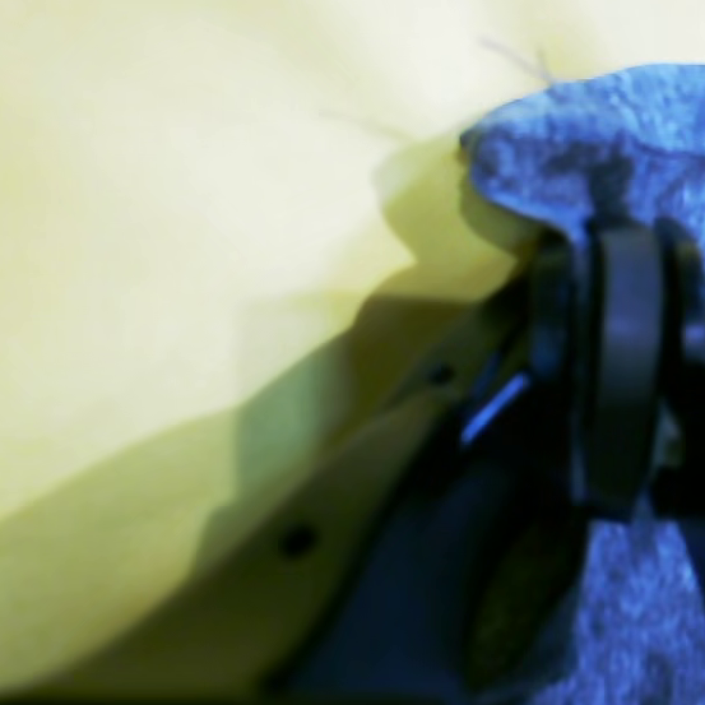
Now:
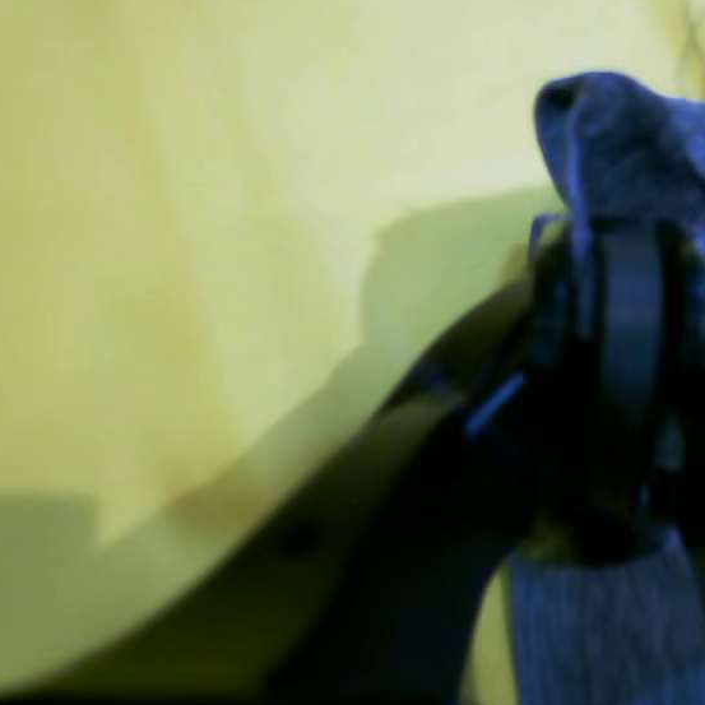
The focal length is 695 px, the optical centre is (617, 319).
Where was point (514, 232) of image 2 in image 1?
hidden
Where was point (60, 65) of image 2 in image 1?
out of view
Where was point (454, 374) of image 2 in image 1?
on the gripper
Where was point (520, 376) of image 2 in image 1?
on the gripper
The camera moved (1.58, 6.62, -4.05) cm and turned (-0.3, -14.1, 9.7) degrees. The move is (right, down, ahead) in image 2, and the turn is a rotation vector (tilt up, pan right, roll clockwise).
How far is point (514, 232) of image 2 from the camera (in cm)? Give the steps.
In image 1: hidden, so can't triangulate
Depth by eye ≈ 15.1 cm
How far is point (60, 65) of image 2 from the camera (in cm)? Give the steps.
In image 1: out of view, so can't triangulate
Depth by eye ≈ 12.2 cm
